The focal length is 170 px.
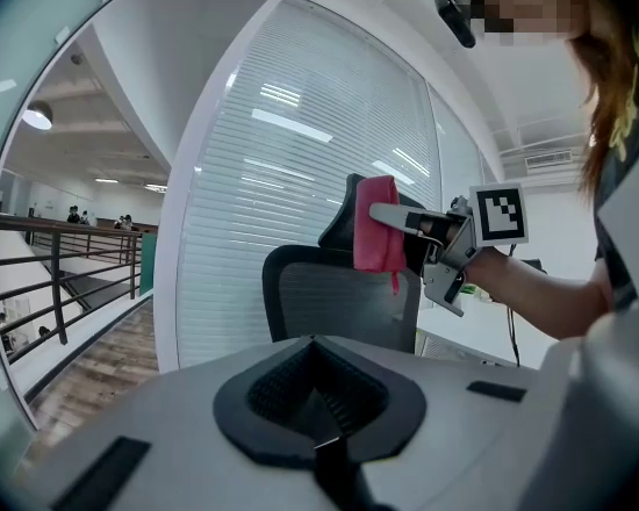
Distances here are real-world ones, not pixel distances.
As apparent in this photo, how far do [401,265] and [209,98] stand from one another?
0.582m

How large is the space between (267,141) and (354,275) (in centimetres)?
43.6

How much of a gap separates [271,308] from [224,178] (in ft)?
1.058

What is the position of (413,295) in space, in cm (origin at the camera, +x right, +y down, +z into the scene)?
(31.6, 13.7, 55.6)

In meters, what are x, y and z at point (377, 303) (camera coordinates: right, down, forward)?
(0.164, 0.138, 0.485)

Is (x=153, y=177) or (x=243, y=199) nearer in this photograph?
(x=243, y=199)

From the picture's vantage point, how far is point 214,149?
1.133ft

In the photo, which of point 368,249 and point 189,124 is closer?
point 368,249

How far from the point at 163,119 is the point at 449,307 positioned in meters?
2.985

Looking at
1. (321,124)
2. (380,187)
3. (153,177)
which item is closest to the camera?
(380,187)

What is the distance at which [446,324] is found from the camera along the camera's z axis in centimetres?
56.6

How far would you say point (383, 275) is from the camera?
0.509 m

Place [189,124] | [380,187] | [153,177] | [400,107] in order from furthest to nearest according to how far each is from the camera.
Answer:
[153,177], [400,107], [189,124], [380,187]

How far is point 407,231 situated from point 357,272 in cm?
26.7

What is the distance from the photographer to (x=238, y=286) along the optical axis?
0.400 meters

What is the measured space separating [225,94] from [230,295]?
21.37 inches

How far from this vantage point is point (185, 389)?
0.155 ft

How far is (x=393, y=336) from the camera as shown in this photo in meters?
0.499

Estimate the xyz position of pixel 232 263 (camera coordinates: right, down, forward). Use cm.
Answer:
(-20.6, 2.0, 39.1)

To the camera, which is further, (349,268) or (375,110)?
(375,110)

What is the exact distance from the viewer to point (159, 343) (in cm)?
30.0

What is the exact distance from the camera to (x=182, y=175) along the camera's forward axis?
30.8cm

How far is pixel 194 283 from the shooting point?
0.349m
